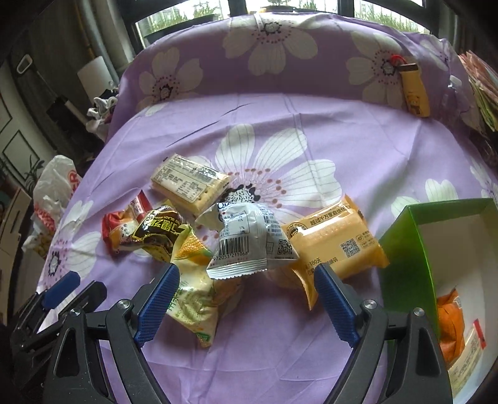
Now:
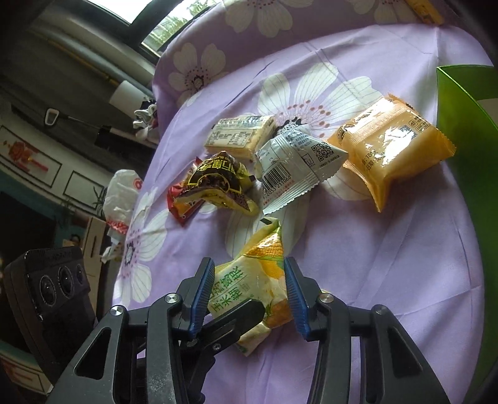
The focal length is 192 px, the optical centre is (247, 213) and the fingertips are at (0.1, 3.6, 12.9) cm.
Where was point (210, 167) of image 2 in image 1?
[159, 226]
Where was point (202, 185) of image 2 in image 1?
[147, 242]
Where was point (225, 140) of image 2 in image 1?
[174, 185]
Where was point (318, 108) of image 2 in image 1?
[276, 182]
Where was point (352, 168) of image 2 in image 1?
[295, 270]
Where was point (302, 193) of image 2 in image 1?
[249, 273]
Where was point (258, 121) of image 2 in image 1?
[213, 178]
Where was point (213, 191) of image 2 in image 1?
[156, 247]
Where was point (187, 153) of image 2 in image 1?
[131, 177]
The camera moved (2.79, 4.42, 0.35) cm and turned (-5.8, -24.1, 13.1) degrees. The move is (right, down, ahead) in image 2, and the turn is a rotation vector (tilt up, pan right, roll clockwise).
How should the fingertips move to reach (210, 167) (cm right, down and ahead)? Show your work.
Match in image 1: (159, 226)
Lens distortion: too large to triangulate
Estimated depth ≈ 16.3 cm
Right of the camera = (x − centre x) × depth ÷ focal length = (210 − 247) × 16.3 ÷ 192 = -3.1 cm
Down from the camera = (y − centre y) × depth ÷ focal length = (167 − 213) × 16.3 ÷ 192 = -3.9 cm
Offset = (right, down, depth) − fingertips = (-3.1, -3.9, 16.3) − (0.1, 3.6, 12.9) = (-3.2, -7.5, 3.4) cm
Between the fingers? no
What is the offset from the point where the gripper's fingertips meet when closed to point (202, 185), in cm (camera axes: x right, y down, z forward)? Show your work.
Match in image 1: (147, 242)
Lens distortion: too large to triangulate
Estimated depth ≈ 16.9 cm
Right of the camera = (x − centre x) × depth ÷ focal length = (202 − 247) × 16.9 ÷ 192 = -4.0 cm
Down from the camera = (y − centre y) × depth ÷ focal length = (185 − 213) × 16.9 ÷ 192 = -2.5 cm
Offset = (right, down, depth) − fingertips = (-4.0, -2.5, 16.9) − (0.1, 3.6, 12.9) = (-4.1, -6.1, 4.0) cm
Between the fingers? no
